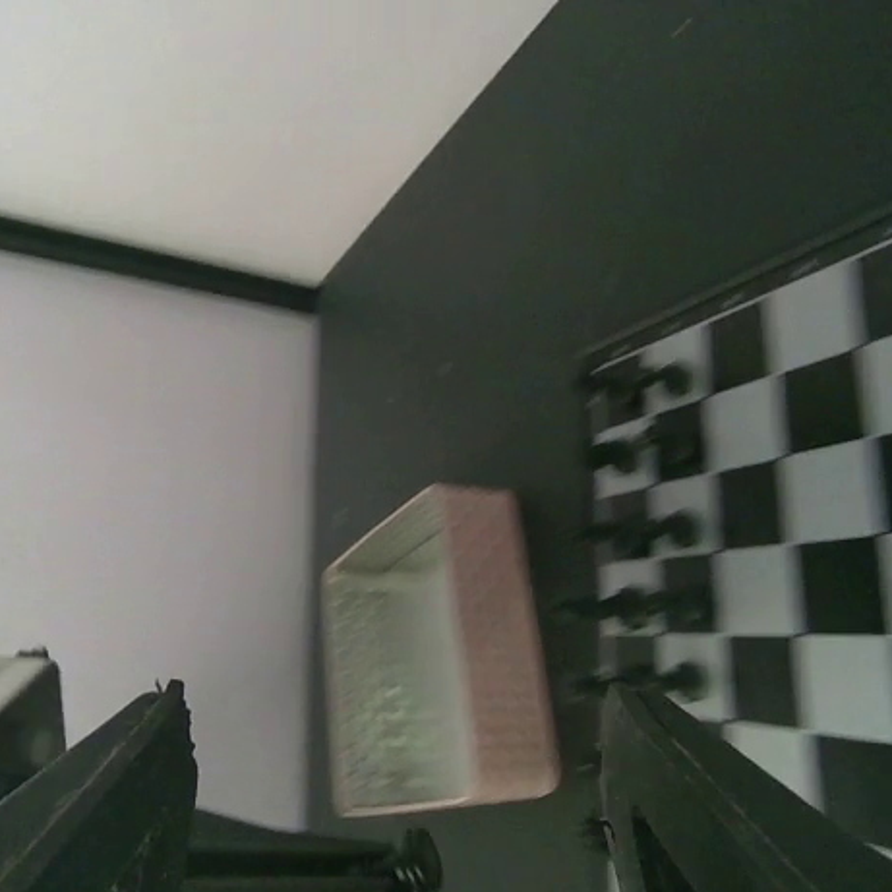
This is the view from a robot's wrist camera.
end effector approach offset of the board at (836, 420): 17 centimeters
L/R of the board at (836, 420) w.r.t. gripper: right
